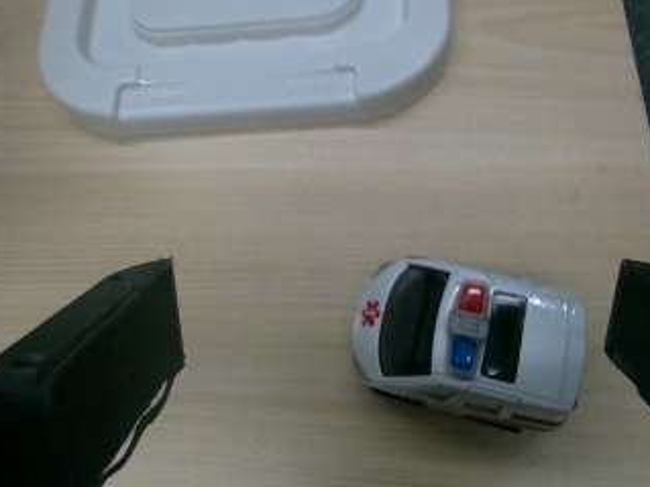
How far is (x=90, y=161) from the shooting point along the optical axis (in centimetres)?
18.1

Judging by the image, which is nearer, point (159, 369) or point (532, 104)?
point (159, 369)

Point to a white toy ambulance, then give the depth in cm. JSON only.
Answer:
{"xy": [473, 343], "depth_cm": 10.7}

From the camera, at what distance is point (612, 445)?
12.7 cm

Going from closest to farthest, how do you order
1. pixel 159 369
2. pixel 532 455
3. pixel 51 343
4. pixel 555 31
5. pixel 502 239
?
1. pixel 51 343
2. pixel 159 369
3. pixel 532 455
4. pixel 502 239
5. pixel 555 31

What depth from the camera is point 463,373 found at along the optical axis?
0.346 feet

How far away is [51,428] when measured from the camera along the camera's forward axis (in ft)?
0.188

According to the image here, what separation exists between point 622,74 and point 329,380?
0.158 meters

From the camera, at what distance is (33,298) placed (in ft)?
0.547

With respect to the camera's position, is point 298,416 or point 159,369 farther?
point 298,416

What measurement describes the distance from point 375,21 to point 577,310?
0.134 meters

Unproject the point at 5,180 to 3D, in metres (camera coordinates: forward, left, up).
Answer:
(0.184, 0.127, 0.025)

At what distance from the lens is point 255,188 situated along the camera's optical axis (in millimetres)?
168

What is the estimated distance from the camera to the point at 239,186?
0.554 feet

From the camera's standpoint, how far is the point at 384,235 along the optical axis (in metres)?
0.156

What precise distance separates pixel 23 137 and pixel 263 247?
11.5 cm

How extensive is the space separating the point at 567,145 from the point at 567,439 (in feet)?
0.329

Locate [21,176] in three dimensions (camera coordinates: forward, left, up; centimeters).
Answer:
(18.3, 12.0, 2.7)
